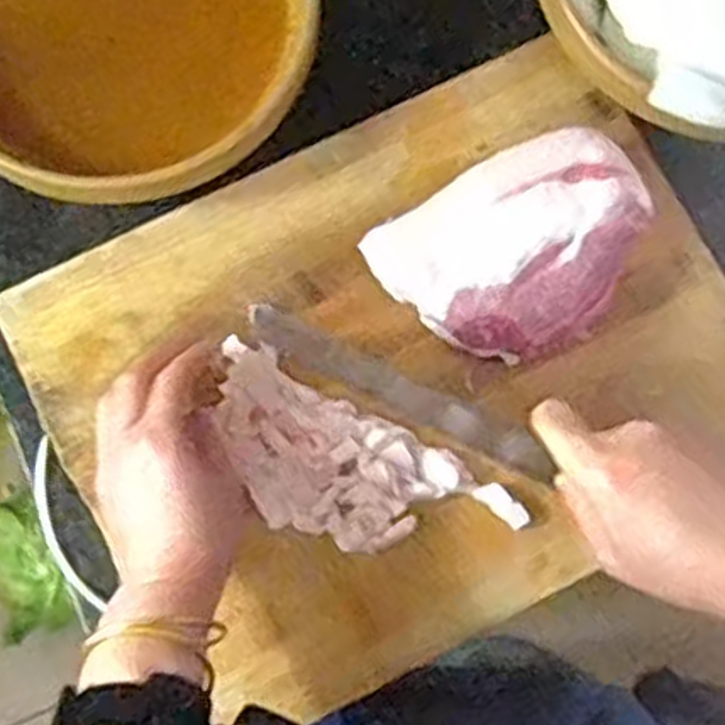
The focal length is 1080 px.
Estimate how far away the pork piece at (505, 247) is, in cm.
59.6
